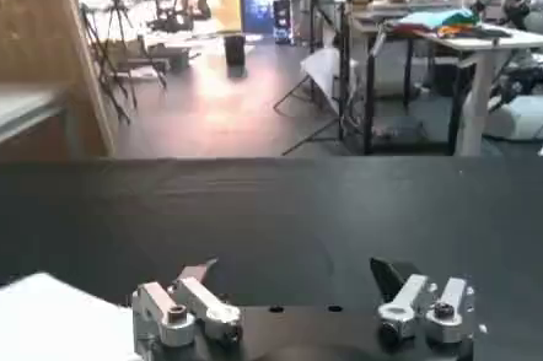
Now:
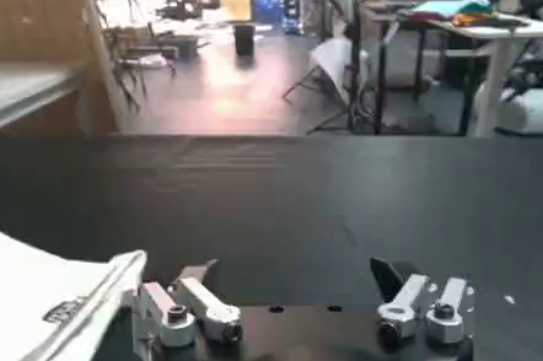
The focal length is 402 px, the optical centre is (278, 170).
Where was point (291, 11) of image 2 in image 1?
[282, 21]
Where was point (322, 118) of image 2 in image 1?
[313, 129]
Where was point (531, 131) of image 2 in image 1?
[519, 138]
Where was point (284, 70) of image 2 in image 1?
[275, 80]
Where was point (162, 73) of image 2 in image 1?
[153, 85]
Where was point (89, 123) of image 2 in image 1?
[77, 141]
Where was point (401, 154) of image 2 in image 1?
[386, 173]
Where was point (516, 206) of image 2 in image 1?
[494, 229]
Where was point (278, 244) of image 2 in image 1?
[257, 275]
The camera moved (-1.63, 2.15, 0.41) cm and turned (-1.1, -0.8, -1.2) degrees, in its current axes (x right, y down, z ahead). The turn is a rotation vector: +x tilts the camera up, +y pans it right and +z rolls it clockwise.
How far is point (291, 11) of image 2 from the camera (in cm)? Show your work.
In image 1: (282, 21)
Lens distortion: small
Without the rotation = (282, 21) rotated by (1.1, 0.8, 1.2) degrees = (291, 12)
Shift in y = 12 - 11 = 1 px, too small to triangulate
Depth ≈ 654.6 cm
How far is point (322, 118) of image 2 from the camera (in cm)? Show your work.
In image 1: (313, 129)
Lens distortion: small
Without the rotation = (313, 129) rotated by (1.1, 0.8, 1.2) degrees = (320, 122)
Shift in y = 122 - 118 = 4 px, too small to triangulate
Depth ≈ 308.1 cm
